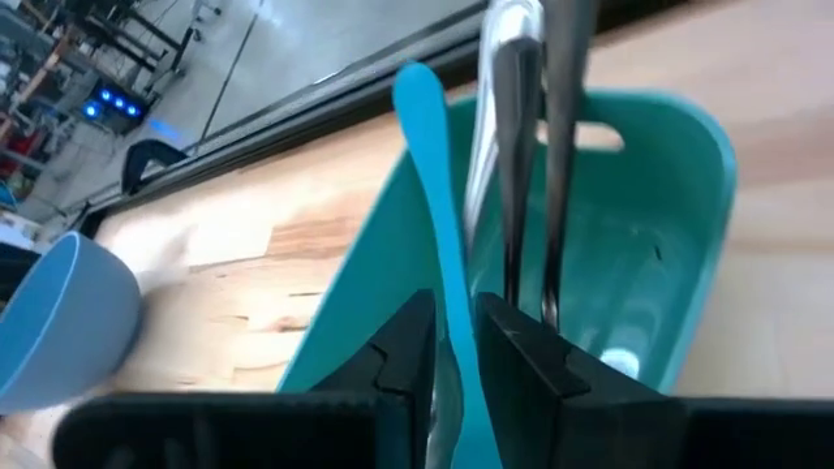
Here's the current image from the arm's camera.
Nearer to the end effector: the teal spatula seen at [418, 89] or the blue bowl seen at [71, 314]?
the teal spatula
